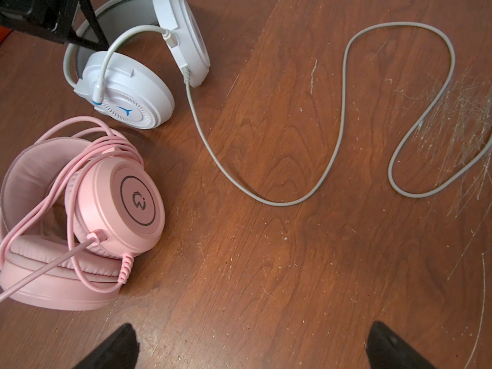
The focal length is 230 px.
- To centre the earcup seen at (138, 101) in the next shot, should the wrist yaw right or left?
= left
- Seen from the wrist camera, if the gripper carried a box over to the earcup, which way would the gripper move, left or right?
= left
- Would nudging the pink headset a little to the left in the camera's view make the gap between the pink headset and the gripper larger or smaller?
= larger
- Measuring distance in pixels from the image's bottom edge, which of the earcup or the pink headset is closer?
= the pink headset
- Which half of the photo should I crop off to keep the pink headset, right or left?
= right
